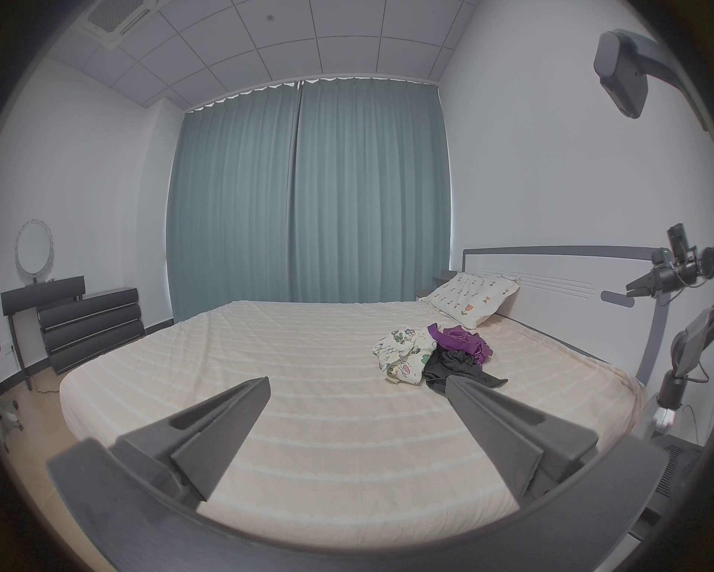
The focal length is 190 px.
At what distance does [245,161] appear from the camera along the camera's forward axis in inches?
66.64

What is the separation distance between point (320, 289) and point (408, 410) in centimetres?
158.0

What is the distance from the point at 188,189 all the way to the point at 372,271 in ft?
7.870

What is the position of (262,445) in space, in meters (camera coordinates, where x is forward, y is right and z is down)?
(0.295, -0.190, 0.323)

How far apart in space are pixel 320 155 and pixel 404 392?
2.079 m

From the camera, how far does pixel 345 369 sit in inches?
24.04

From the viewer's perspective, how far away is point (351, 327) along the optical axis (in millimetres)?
1031

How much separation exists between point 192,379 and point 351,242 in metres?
1.626

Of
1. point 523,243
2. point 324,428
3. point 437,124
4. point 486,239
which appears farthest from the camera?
point 437,124

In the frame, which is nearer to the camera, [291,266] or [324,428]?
[324,428]

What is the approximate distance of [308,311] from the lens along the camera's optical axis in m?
1.325

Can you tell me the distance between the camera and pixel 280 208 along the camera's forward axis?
1.781 metres

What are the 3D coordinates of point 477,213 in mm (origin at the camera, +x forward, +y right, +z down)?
(1341, 970, -576)

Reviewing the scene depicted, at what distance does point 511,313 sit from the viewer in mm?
964

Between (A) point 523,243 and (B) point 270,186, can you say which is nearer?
(A) point 523,243

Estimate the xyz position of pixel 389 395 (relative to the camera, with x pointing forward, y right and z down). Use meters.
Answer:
(0.479, 0.090, 0.298)

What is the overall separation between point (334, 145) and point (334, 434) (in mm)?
2206

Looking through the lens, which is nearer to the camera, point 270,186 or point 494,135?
point 494,135

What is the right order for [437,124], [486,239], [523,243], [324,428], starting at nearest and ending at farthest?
[324,428] → [523,243] → [486,239] → [437,124]

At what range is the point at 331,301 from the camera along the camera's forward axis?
191.5 centimetres

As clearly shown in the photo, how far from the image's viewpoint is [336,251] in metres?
1.847

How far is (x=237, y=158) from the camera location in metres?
1.681

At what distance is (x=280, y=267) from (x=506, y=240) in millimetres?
1917
